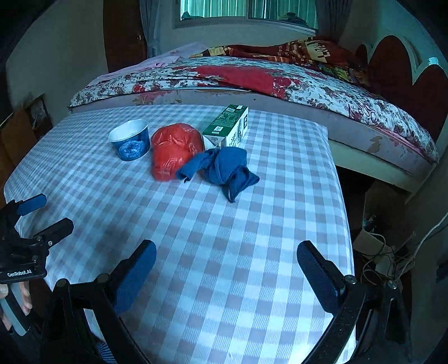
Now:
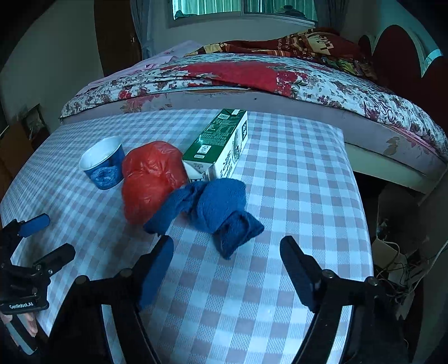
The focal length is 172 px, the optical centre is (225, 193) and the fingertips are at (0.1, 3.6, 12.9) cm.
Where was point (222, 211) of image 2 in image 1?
[231, 165]
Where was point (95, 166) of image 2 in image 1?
[126, 139]
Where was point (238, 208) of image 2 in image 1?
[242, 165]
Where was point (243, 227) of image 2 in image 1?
[245, 176]
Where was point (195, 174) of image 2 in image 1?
[210, 145]
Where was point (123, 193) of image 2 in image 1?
[151, 159]
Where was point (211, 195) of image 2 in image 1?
[224, 155]
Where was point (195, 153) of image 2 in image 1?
[212, 130]
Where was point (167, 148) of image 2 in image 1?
[188, 128]
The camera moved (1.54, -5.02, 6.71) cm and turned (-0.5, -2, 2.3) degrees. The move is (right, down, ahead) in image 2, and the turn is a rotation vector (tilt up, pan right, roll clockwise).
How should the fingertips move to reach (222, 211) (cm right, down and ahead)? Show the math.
Same point in image 1: (231, 165)
Lens distortion: small
Without the rotation = (231, 165) rotated by (0.5, 2, -2.3) degrees = (236, 163)
Parallax in y = 163 - 211 = -48 px
Pixels from centre = 163 - 193 = -30 px
Depth = (focal length × move down - pixels from centre × move ahead) / parallax = (172 × (-5.02) - (-30) × 6.71) / (-48) = (-863.44 - (-201.3)) / (-48) = -662.14 / (-48) = 13.8 cm
Right of the camera = (x - centre x) × depth / focal length = (222 - 225) × 13.8 / 172 = -0.2 cm
Down from the camera = (y - centre y) × depth / focal length = (211 - 193) × 13.8 / 172 = 1.4 cm
Offset = (right, down, depth) - fingertips = (-0.2, 1.4, 13.8) - (0.1, 3.6, 12.9) = (-0.3, -2.2, 0.9) cm
Would the fingertips close on that exact spot? no
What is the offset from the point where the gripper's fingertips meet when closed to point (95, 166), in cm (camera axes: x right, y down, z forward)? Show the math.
Same point in image 1: (126, 139)
Lens distortion: too large to triangulate
Depth ≈ 18.1 cm
Right of the camera ≈ -17.5 cm
Down from the camera ≈ -3.6 cm
Offset = (right, down, depth) - fingertips = (-17.5, -3.6, 18.1) - (0.1, 3.6, 12.9) = (-17.6, -7.2, 5.2) cm
Would the fingertips close on that exact spot? no
